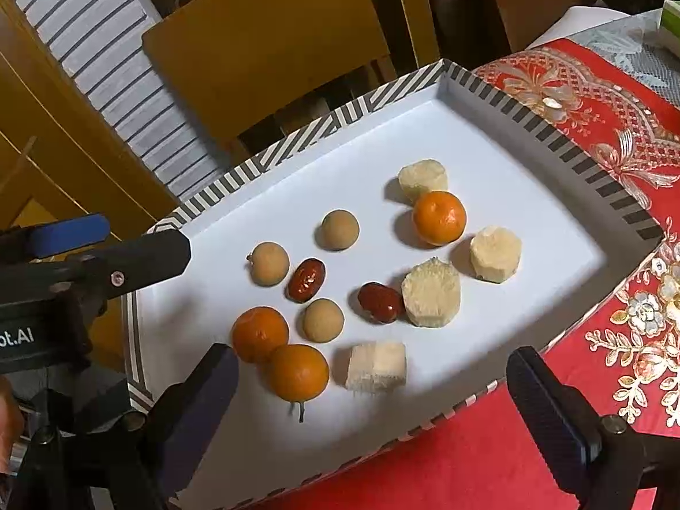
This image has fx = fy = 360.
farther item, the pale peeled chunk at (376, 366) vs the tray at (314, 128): The tray
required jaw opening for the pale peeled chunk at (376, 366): 2.9 centimeters
